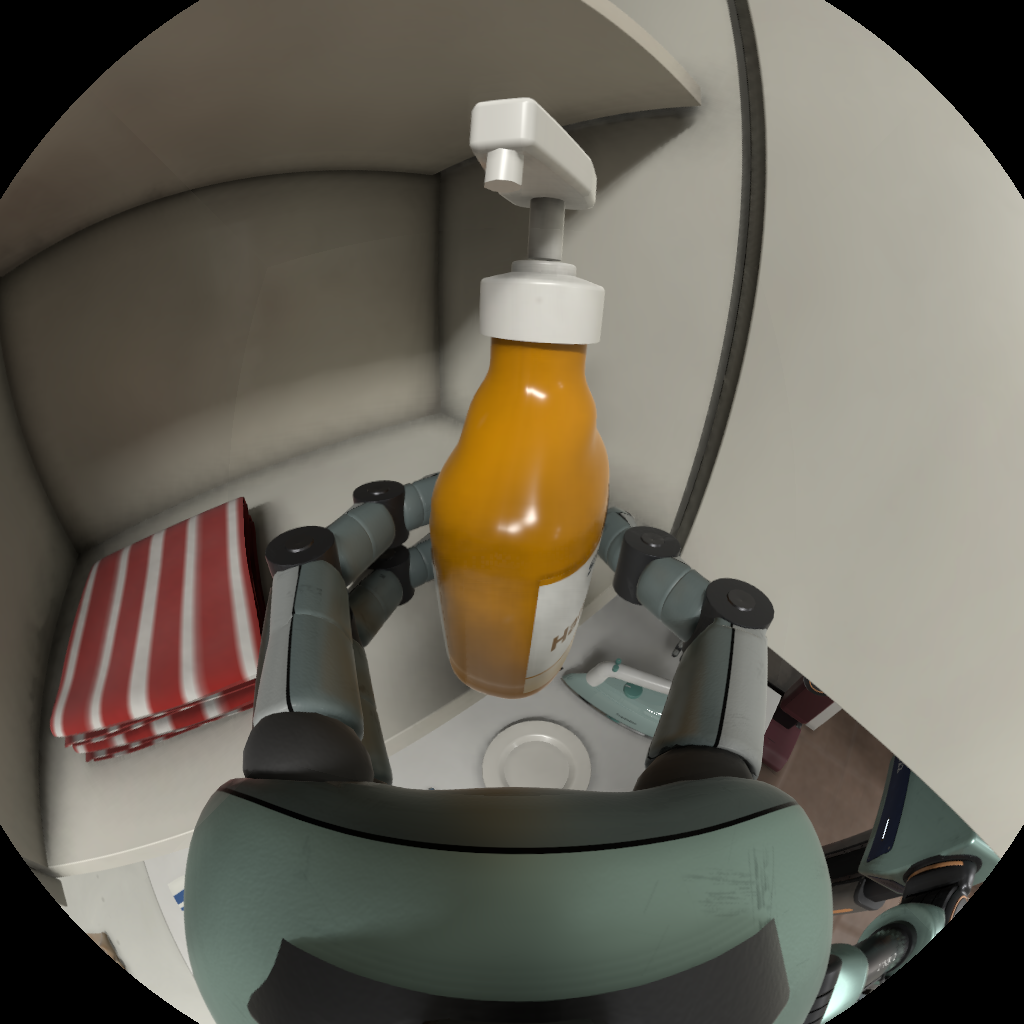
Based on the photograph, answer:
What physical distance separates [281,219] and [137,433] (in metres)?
0.228

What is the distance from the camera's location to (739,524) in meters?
0.180

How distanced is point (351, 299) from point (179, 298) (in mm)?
168

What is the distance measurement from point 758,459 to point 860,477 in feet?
0.190

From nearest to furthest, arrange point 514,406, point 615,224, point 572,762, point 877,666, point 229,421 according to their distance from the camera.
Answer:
point 514,406 → point 877,666 → point 615,224 → point 229,421 → point 572,762

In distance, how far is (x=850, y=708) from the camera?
125mm

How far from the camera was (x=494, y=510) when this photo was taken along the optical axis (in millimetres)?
79

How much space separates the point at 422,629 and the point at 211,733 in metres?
0.125

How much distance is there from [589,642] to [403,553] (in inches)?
32.16

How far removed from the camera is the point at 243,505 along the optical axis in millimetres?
208

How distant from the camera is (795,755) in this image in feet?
3.746

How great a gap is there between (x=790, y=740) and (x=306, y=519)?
2115 mm

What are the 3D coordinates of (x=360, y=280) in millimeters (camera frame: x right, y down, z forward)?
(-146, -224, 278)

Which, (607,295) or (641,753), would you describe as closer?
(607,295)

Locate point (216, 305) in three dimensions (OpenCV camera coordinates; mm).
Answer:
(-252, -176, 199)

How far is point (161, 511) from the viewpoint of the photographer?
0.235m

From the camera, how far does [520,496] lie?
7.9 centimetres

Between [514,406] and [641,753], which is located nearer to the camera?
[514,406]

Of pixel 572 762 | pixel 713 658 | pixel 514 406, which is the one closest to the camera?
pixel 713 658

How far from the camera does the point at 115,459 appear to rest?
181mm

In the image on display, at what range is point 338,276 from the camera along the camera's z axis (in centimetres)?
26.2

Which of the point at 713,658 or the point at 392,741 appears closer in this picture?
the point at 713,658

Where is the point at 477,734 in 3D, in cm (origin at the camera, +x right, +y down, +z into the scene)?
(-7.0, 45.1, 63.5)
